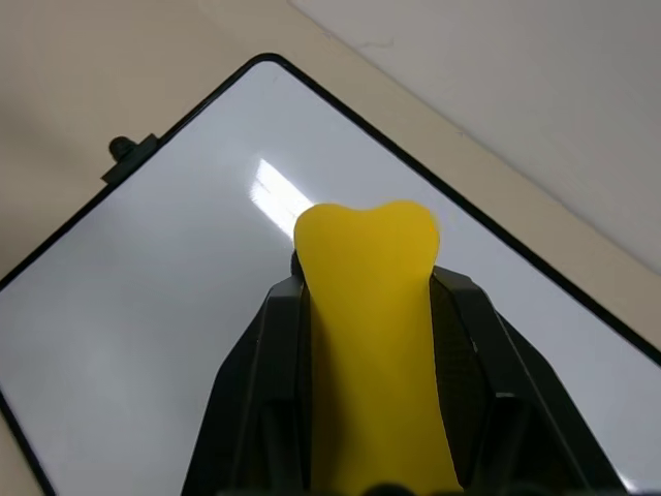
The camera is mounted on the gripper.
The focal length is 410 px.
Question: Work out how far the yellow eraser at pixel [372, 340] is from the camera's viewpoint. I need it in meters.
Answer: 0.086 m from the camera.

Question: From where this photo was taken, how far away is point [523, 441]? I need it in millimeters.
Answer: Roughly 63 mm.

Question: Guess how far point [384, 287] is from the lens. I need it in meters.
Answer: Roughly 0.090 m.

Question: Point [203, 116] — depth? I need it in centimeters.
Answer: It's about 20.3 cm away.

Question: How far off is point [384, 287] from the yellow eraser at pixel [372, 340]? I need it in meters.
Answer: Around 0.012 m, point to point.

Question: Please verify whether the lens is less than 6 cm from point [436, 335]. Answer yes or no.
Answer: no

